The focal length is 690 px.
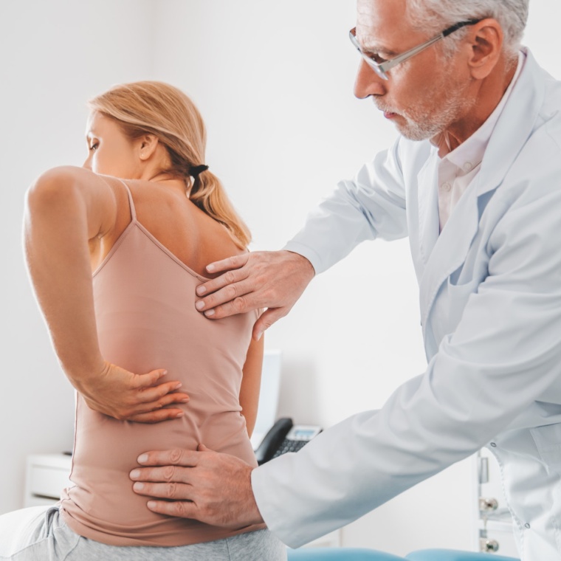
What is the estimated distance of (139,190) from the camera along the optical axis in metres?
1.02

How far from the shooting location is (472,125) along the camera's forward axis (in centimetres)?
117

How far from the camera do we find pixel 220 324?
1073mm

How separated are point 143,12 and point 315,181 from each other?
1419 mm

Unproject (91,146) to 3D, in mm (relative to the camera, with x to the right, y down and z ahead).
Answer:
(-329, -233, 1203)

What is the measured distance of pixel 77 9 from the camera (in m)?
3.14

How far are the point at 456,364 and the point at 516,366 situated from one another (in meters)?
0.08

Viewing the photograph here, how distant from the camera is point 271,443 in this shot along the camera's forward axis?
2.50m

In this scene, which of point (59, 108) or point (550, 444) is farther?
point (59, 108)

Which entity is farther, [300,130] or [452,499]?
[300,130]

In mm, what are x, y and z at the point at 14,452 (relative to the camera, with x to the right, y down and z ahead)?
(-1064, 689, 2766)

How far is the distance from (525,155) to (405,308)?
1570 mm

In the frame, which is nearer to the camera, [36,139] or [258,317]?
[258,317]

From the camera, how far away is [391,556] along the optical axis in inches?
54.2

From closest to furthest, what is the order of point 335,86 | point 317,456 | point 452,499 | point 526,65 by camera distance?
point 317,456 → point 526,65 → point 452,499 → point 335,86

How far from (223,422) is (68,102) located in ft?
7.98

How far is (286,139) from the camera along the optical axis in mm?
3010

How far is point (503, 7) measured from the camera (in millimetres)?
1068

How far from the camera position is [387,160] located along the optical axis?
4.98 ft

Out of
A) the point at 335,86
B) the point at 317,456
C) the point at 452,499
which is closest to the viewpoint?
the point at 317,456

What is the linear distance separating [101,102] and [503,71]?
26.4 inches

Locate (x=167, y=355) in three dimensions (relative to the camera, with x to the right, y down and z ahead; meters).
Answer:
(-0.16, 0.11, 0.99)

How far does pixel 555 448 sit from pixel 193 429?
556 millimetres
